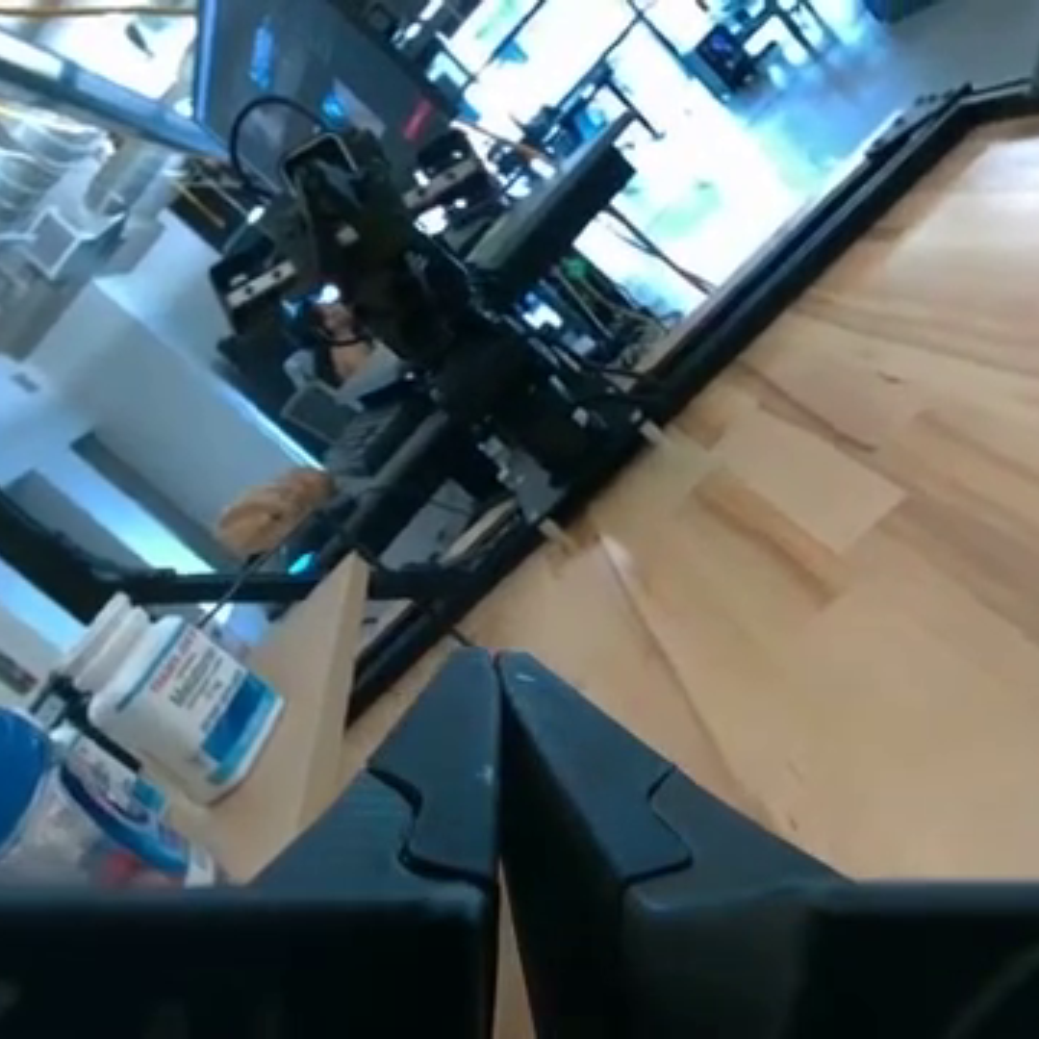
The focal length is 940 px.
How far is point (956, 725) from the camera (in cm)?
31.2
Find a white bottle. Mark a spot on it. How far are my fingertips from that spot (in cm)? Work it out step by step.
Where the fingertips would meet: at (503, 685), depth ~ 10.9 cm
White bottle: at (183, 705), depth ~ 36.1 cm
Forward = object depth - fingertip depth = 36.1 - 10.9 = 25.2 cm
Right of the fingertips ~ -9.9 cm
Down from the fingertips ~ 5.1 cm
Distance = sqrt(forward**2 + right**2 + down**2) = sqrt(25.2**2 + (-9.9)**2 + 5.1**2) = 27.6 cm
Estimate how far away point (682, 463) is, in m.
0.647
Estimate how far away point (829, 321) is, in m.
0.625
